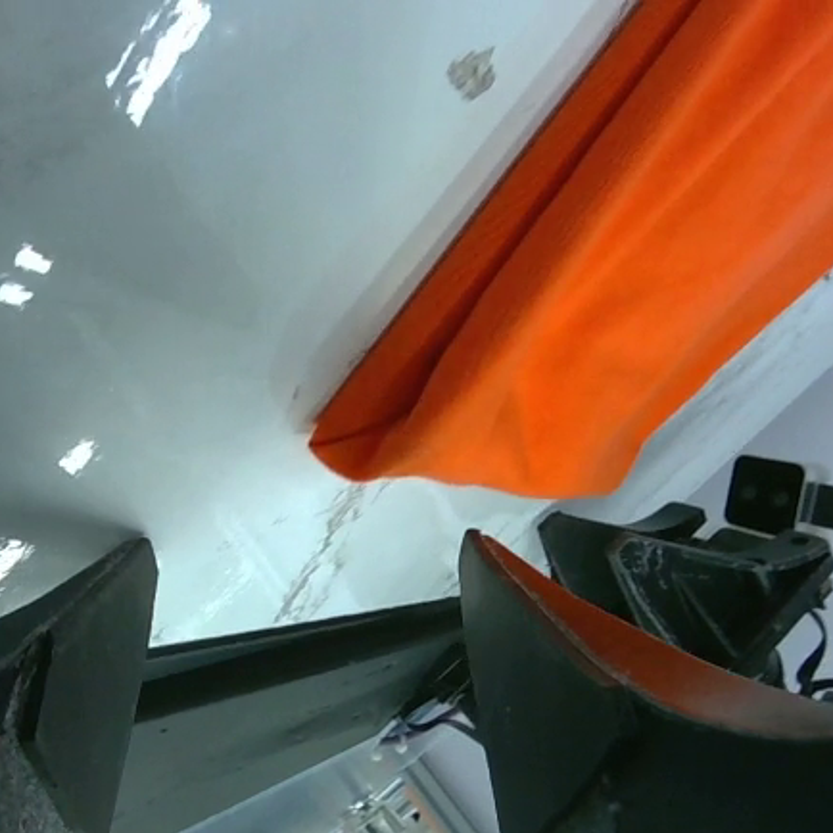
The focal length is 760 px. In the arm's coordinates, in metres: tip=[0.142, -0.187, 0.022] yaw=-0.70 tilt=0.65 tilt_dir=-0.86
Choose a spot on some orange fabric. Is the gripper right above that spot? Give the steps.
Orange fabric: pixel (726, 152)
Where the gripper would land: (242, 488)
Offset right in the image ≈ 0.108 m
Offset up in the image ≈ 0.045 m
Image right, in the arm's axes = (cos(yaw), sin(yaw)) = (cos(-0.70), sin(-0.70)) = (0.765, -0.644)
Image up, in the arm's axes = (-sin(yaw), cos(yaw)) = (0.644, 0.765)
Move = offset right * image right + offset up * image up = 0.108 * (0.765, -0.644) + 0.045 * (0.644, 0.765) = (0.112, -0.035) m
New position = tip + move = (0.142, -0.187) + (0.112, -0.035) = (0.254, -0.222) m
Distance to move = sqrt(0.112^2 + (-0.035)^2) = 0.117 m
Lined up (within 0.02 m)? 0.117 >= 0.02, so no
